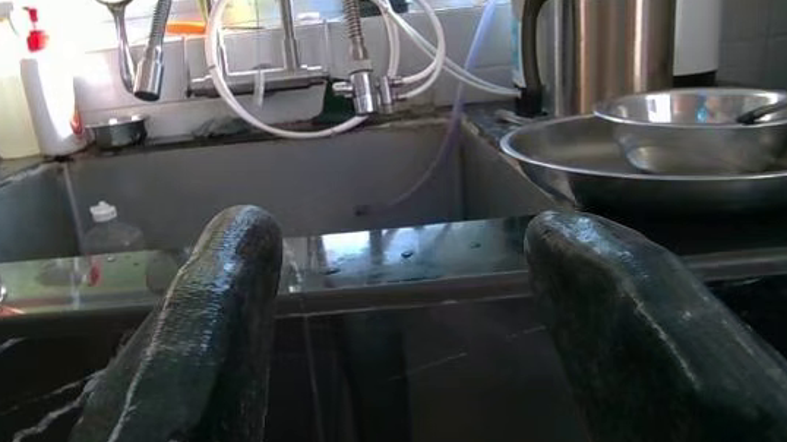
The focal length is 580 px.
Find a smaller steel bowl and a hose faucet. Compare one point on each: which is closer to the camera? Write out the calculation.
Smaller steel bowl: pixel (117, 132), depth ≈ 76.4 cm
Hose faucet: pixel (372, 101), depth ≈ 57.3 cm
Comparison: 57.3 < 76.4
Closer: hose faucet
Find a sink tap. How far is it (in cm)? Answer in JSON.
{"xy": [147, 84], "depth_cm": 54.1}
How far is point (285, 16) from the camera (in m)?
0.730
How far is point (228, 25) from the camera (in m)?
0.797
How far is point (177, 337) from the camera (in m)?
0.063
